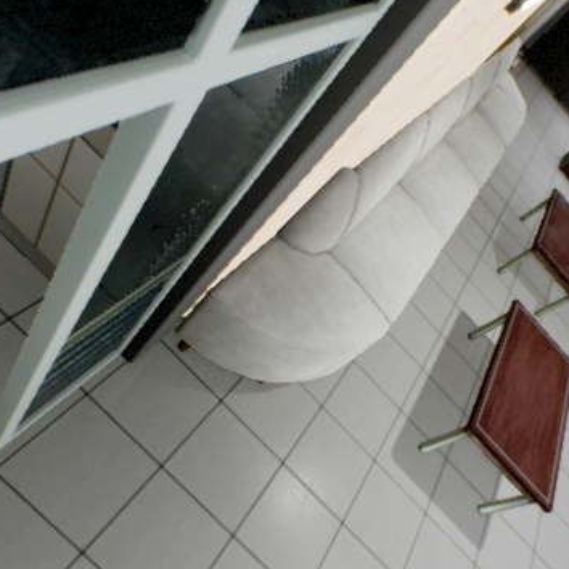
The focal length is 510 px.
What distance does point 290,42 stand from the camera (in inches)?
37.3

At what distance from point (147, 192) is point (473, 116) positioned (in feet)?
17.2

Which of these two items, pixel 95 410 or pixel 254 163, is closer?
pixel 254 163

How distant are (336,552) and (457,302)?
2.70 metres

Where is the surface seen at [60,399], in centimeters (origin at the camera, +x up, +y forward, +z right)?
(-52, 234, -100)

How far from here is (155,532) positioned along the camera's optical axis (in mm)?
2320

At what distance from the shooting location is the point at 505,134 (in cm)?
582

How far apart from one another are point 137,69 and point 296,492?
8.50ft

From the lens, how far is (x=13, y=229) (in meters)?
2.63

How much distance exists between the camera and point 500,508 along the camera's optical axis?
3351 mm

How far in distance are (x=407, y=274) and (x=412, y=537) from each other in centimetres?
168

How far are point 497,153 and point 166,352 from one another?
13.9 feet

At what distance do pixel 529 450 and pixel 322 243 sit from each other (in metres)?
2.01

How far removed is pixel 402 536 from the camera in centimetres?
304

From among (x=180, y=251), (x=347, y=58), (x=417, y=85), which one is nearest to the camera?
(x=347, y=58)

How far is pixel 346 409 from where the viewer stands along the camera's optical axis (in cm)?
332

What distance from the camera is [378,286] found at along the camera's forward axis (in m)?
3.13

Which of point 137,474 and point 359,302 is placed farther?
point 359,302

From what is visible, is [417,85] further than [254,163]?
Yes

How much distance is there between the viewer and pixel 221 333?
2575 millimetres

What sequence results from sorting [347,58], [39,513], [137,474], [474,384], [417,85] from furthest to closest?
[474,384], [417,85], [137,474], [39,513], [347,58]

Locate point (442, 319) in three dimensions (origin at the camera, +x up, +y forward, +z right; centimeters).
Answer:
(-31, 444, 141)

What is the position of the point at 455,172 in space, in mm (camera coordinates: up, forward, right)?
(964, 4515, 1513)
